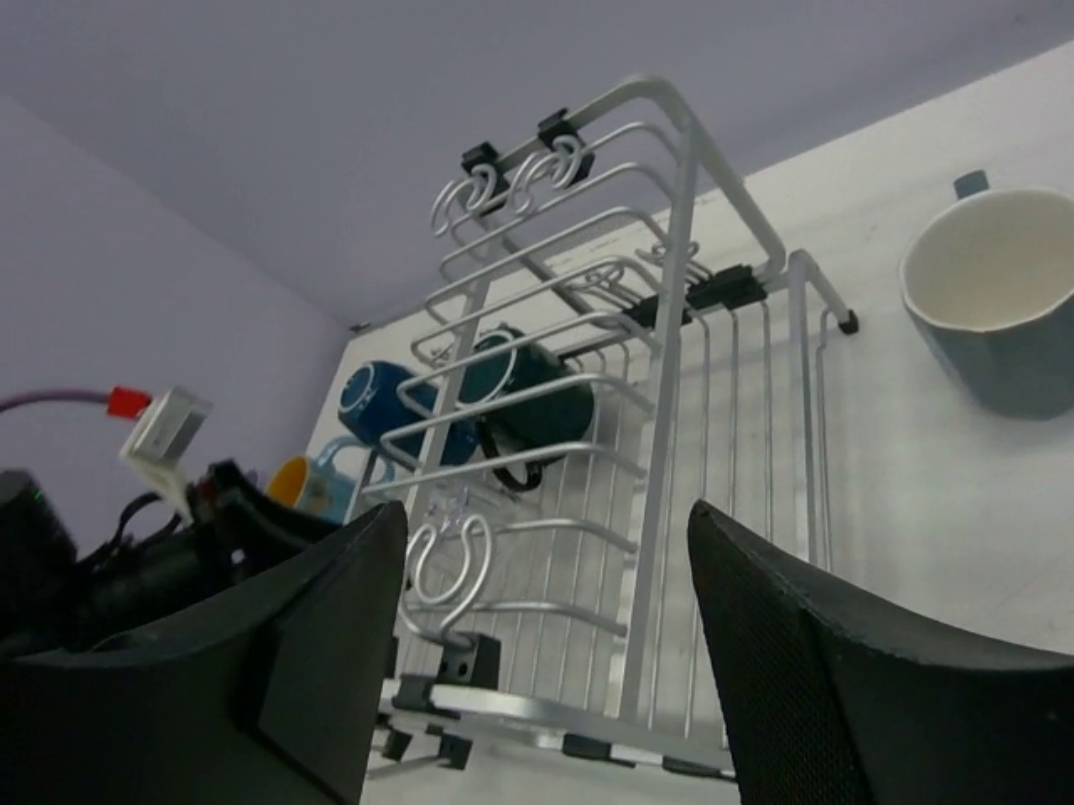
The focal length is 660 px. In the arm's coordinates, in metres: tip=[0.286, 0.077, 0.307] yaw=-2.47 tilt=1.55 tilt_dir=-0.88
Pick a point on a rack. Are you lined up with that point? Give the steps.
Rack: pixel (549, 628)
Going straight down, the gripper lands at: (921, 728)
Gap right in the image ≈ -0.239 m
Gap up in the image ≈ 0.109 m
Image right, in the arm's axes = (cos(yaw), sin(yaw)) = (cos(-2.47), sin(-2.47)) = (-0.783, -0.622)
Image up, in the arm's axes = (-sin(yaw), cos(yaw)) = (0.622, -0.783)
Move = gap right × image right + gap up × image up = -0.239 × (-0.783, -0.622) + 0.109 × (0.622, -0.783) = (0.255, 0.063) m
Target = tip + move = (0.286, 0.077) + (0.255, 0.063) = (0.541, 0.140) m
Length of the move = √(0.255² + 0.063²) = 0.263 m
Lined up (within 0.02 m)? 0.263 ≥ 0.02, so no
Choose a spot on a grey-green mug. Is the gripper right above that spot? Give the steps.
Grey-green mug: pixel (557, 418)
Going straight down, the gripper lands at: (921, 728)
Gap right in the image ≈ -0.164 m
Gap up in the image ≈ 0.229 m
Image right, in the arm's axes = (cos(yaw), sin(yaw)) = (cos(-2.47), sin(-2.47)) = (-0.783, -0.622)
Image up, in the arm's axes = (-sin(yaw), cos(yaw)) = (0.622, -0.783)
Move = gap right × image right + gap up × image up = -0.164 × (-0.783, -0.622) + 0.229 × (0.622, -0.783) = (0.271, -0.077) m
Target = tip + move = (0.286, 0.077) + (0.271, -0.077) = (0.557, 0.000) m
Length of the move = √(0.271² + (-0.077)²) = 0.282 m
Lined up (within 0.02 m)? 0.282 ≥ 0.02, so no
